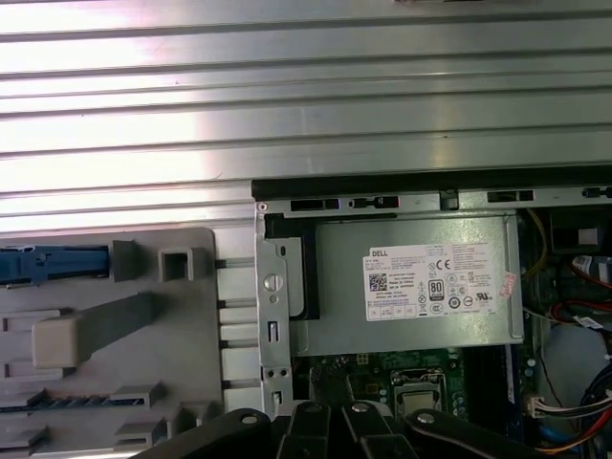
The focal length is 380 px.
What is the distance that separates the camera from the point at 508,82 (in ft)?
1.26

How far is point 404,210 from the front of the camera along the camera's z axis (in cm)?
21.1

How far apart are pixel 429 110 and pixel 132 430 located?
1.374 ft

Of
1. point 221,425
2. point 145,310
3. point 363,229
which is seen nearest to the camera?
point 221,425

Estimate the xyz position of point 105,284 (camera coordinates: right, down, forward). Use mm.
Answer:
(-194, 49, 363)

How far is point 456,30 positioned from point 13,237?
0.49m

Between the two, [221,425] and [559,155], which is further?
[559,155]

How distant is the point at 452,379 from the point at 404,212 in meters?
0.22

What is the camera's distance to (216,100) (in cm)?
37.7

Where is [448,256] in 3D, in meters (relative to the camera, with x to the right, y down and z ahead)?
(0.083, 0.013, 0.220)

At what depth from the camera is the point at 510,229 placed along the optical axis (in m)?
0.22

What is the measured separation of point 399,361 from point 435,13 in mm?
350

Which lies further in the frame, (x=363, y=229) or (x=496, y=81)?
(x=496, y=81)

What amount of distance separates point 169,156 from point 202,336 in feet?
0.59

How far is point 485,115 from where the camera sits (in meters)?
0.38

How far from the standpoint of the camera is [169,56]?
1.238ft

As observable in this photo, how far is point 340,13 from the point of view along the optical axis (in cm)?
38.1

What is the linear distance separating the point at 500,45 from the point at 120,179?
40.8 centimetres

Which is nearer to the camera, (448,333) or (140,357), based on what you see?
(448,333)

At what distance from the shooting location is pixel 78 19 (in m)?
0.38

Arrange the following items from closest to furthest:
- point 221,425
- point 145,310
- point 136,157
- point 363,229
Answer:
point 221,425, point 363,229, point 145,310, point 136,157

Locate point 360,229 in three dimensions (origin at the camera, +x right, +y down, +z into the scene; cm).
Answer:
(3.2, -0.3, 21.8)

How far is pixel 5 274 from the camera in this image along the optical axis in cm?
21.4
